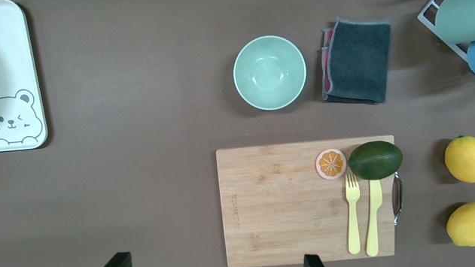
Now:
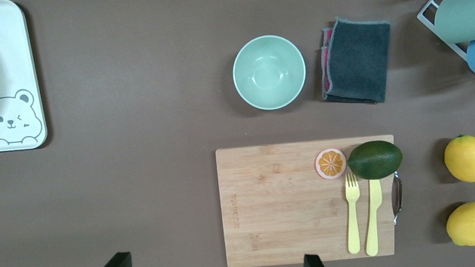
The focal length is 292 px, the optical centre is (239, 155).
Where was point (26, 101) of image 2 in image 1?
[27, 101]
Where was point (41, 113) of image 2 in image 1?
[42, 113]
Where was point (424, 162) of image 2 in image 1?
[425, 162]
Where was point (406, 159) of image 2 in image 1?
[406, 159]
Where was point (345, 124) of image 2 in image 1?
[345, 124]
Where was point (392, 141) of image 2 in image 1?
[393, 141]
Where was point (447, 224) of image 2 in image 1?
[447, 225]
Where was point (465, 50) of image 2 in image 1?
[466, 51]
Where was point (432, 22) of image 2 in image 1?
[432, 23]
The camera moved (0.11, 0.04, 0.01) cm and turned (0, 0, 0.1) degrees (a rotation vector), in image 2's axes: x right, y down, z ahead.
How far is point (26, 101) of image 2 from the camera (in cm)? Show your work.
Match in image 1: (27, 101)
Lens distortion: small
Without the rotation = (27, 101) rotated by (0, 0, -0.1) degrees = (27, 101)
Disparity in x = 27 − 26 = 1 px, too small to triangulate
Estimated depth ≈ 54.4 cm
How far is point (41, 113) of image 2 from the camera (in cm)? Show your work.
Match in image 1: (42, 113)
Lens distortion: small
Without the rotation = (42, 113) rotated by (0, 0, -0.1) degrees = (42, 113)
Disparity in x = 42 − 41 = 1 px, too small to triangulate
Estimated depth ≈ 54.7 cm
